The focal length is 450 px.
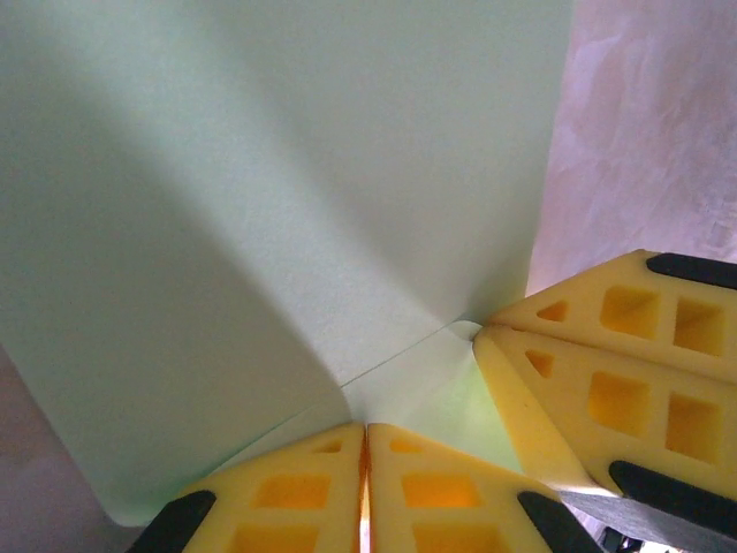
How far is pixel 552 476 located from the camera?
92 millimetres

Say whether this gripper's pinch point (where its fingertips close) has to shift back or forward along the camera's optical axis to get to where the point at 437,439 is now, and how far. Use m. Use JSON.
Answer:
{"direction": "forward", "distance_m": 0.020}

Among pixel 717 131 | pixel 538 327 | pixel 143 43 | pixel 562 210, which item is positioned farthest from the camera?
pixel 717 131

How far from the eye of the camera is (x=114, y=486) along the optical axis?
0.06 metres

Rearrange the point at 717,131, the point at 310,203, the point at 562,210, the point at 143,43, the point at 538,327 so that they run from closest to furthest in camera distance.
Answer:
the point at 143,43, the point at 310,203, the point at 538,327, the point at 562,210, the point at 717,131

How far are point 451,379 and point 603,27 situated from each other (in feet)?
0.29

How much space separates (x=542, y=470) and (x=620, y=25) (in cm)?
10.5

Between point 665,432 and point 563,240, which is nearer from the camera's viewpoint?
point 665,432

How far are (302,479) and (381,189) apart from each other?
0.158 feet

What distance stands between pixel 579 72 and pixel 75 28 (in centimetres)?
10.1

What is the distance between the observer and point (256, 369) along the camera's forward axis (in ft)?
0.23

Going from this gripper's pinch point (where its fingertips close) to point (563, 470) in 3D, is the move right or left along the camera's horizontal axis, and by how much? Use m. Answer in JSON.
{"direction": "right", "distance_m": 0.039}

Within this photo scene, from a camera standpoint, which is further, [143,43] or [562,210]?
[562,210]

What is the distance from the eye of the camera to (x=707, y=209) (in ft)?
0.71

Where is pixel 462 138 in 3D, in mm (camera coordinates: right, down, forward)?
(19, -26, 84)

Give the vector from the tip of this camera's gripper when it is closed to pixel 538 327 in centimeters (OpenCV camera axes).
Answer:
(3.7, -2.4, 0.4)

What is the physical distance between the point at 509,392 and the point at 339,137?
67 mm

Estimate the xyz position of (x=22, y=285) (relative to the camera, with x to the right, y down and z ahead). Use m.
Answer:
(-0.035, 0.000, 0.046)

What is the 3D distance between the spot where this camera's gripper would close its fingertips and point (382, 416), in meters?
0.007

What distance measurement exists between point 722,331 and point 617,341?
0.062ft

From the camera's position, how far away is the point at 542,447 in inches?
3.63

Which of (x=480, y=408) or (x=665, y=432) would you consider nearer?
(x=665, y=432)

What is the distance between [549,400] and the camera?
0.290 ft

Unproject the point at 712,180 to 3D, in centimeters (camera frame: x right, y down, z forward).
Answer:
(16.2, -4.6, 20.7)

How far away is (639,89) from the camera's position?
0.13 m

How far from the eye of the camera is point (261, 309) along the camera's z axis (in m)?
0.07

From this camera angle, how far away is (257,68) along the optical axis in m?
0.06
